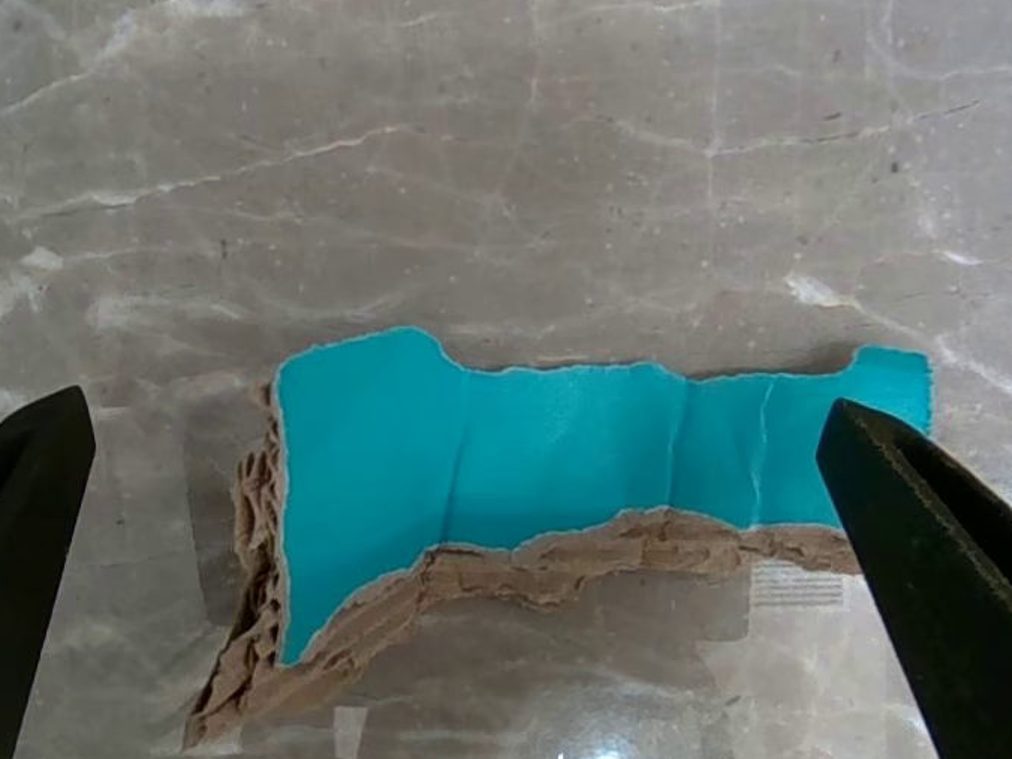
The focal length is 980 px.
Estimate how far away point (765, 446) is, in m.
0.140
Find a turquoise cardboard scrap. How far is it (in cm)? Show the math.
Position in the image: (524, 448)
Edges: (235, 551), (931, 369)
Size in the image = sqrt((931 - 235)^2 + (551 - 369)^2) = 719 px
Real size ≈ 10.5 cm
Depth = focal length * real size / size in the image = 980 * 10.5 / 719 = 14.3 cm
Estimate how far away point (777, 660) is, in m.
0.145
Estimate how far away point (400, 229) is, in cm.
14.4
